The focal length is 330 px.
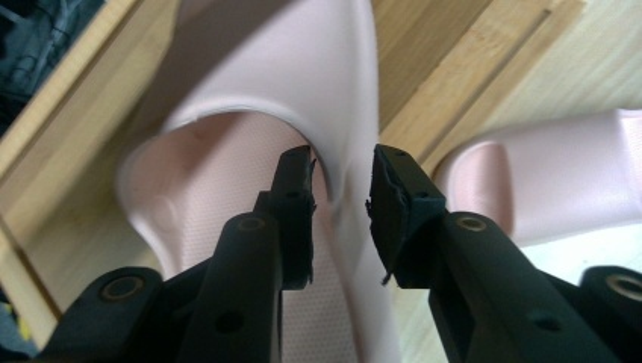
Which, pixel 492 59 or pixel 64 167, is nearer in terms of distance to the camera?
pixel 492 59

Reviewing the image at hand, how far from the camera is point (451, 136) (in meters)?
0.324

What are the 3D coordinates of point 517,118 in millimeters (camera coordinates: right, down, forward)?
(190, -61, 317)

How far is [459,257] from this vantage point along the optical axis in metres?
0.067

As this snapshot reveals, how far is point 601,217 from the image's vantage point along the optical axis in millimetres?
234

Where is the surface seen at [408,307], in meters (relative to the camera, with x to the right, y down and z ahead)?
(0.084, 0.122, 0.316)

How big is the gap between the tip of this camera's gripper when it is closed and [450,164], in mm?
225

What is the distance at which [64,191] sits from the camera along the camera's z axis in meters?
0.200

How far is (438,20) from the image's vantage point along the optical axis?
6.21 inches

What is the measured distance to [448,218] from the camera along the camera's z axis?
79mm

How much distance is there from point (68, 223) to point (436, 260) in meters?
0.217

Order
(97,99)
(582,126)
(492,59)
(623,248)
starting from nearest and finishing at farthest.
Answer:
(492,59) < (97,99) < (582,126) < (623,248)

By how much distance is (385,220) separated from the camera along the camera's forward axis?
96 mm

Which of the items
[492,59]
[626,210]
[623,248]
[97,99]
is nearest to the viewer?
[492,59]

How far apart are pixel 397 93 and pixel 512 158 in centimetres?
16.1

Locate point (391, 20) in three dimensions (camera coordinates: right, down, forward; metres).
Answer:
(0.036, -0.082, 0.166)

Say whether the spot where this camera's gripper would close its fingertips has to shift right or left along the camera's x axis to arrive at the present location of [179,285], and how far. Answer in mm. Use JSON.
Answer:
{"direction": "left", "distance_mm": 34}

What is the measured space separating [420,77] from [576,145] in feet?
0.537

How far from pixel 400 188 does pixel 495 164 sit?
0.229 meters

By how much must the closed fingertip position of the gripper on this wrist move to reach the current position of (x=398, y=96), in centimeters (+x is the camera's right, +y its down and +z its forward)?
(3.2, -3.6, 4.8)

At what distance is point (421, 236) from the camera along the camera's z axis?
0.084m

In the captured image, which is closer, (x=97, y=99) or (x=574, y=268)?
(x=97, y=99)

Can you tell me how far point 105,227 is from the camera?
0.641 feet

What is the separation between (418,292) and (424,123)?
0.718ft

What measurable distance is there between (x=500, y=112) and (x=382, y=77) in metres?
0.218

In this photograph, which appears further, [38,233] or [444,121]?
[38,233]

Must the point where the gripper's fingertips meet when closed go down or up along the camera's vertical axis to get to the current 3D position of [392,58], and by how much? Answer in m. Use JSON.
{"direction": "up", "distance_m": 0.056}
